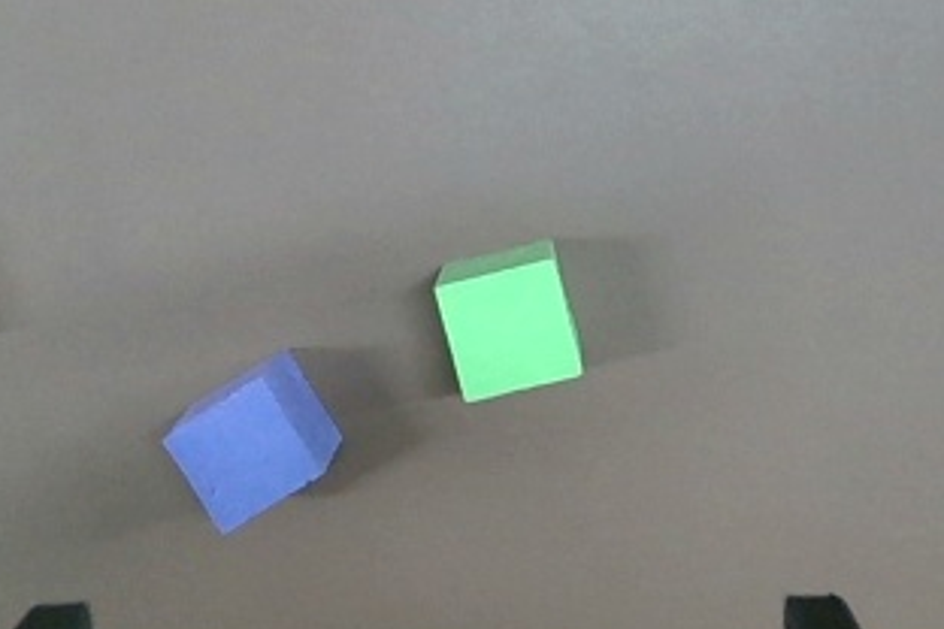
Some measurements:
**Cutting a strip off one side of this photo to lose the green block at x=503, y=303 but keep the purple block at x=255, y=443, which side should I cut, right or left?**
right

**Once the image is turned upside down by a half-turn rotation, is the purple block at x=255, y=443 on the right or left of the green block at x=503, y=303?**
right

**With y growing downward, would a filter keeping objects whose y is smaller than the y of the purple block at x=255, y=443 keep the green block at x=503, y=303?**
yes

